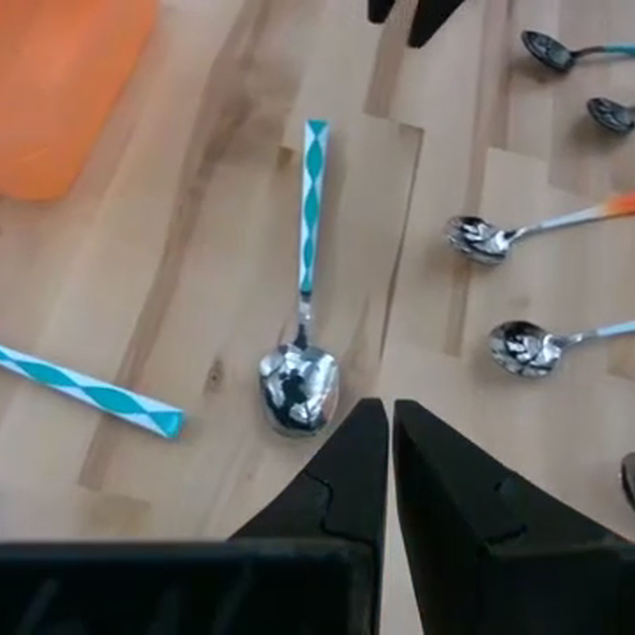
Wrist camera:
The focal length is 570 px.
Current distance from fingertips to the orange-handled spoon at (480, 240)? Reply in plain English. The distance separating the orange-handled spoon at (480, 240) from the fingertips is 0.24 m.
Whether the light-blue patterned handle at (316, 147) is to the gripper's right. (yes/no) No
Tell me whether the light-blue patterned handle at (316, 147) is above or below the gripper axis in the wrist view, and how far. Reply in plain English. In the eye-in-hand camera, the up/down gap between the gripper's aim and the light-blue patterned handle at (316, 147) is 0.04 m up.
How far ahead of the fingertips, in the direction they point, is the light-blue patterned handle at (316, 147)? Reply in plain English. In the gripper's forward direction, the gap from the tips to the light-blue patterned handle at (316, 147) measures 0.27 m.
